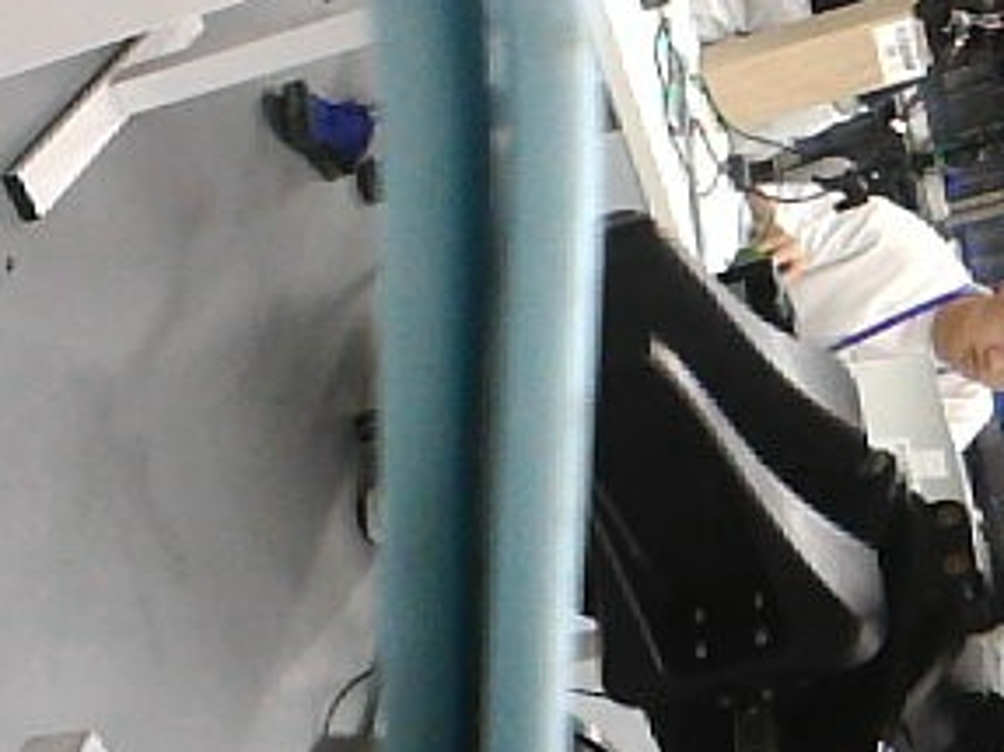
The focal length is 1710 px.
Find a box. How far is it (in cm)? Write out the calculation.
Pixel: (855, 50)
Edges: (712, 91), (920, 31)
Span in the image = √((920 - 712)² + (91 - 31)²) = 216 px
Real span ≈ 26.3 cm
Distance from the camera = focal length × real span / span in the image = 1710 × 26.3 / 216 = 208.2 cm
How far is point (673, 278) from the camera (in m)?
0.326
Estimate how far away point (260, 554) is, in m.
2.272
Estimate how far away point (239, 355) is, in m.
2.317
